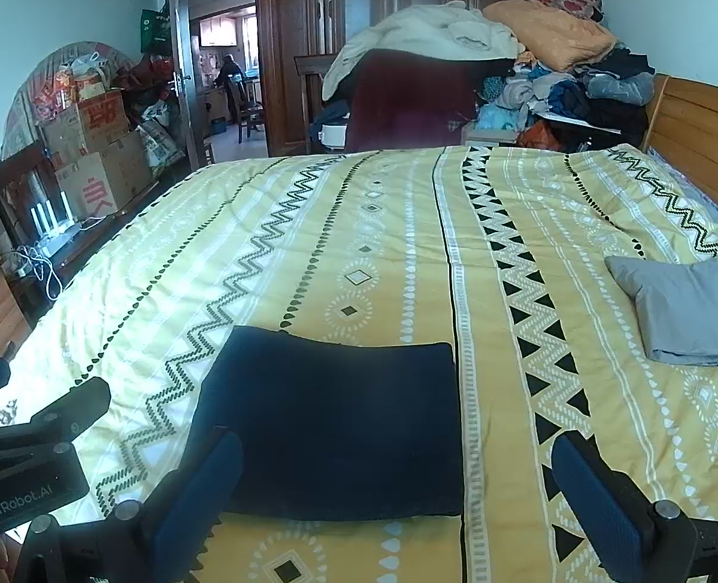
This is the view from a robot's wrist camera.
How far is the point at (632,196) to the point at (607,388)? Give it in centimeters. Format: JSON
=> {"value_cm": 66.8}
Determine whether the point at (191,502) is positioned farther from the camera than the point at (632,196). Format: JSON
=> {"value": false}
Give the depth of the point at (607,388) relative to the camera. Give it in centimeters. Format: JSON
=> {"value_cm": 41.7}
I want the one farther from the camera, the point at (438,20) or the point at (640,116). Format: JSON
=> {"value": "point at (438,20)"}
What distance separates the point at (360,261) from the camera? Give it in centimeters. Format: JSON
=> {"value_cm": 71.2}
